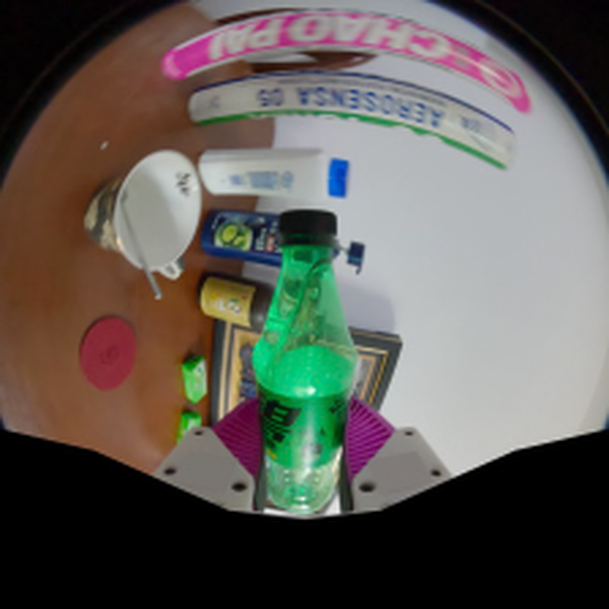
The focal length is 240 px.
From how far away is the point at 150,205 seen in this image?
0.17 m

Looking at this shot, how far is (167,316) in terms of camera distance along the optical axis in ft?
0.98

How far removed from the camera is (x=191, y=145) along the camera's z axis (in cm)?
24.1

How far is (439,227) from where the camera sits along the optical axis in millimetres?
420

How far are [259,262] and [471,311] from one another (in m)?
0.45

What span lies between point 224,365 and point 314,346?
0.39m

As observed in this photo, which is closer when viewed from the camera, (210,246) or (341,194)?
(341,194)

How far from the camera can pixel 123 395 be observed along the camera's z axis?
221 millimetres

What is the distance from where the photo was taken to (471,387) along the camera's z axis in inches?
17.42

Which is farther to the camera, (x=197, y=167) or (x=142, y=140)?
(x=197, y=167)

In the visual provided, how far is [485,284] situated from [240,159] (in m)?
0.53

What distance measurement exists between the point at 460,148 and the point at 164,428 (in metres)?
0.58

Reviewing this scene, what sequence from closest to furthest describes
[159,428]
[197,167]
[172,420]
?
[197,167] → [159,428] → [172,420]

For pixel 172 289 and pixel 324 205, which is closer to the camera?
pixel 172 289

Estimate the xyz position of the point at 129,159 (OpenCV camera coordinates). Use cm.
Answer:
(-18.5, -15.2, 15.7)

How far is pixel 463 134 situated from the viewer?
147 mm

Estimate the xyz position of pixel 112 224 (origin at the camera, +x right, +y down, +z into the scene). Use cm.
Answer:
(-12.6, -5.2, 11.0)

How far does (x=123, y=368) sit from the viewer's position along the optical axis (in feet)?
0.73

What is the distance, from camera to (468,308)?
42.7cm

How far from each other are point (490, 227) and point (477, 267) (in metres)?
0.11

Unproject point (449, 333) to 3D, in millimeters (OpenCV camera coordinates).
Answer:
(313, 63, 442)

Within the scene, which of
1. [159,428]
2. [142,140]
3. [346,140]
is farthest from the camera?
[346,140]

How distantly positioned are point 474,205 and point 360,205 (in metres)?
0.27
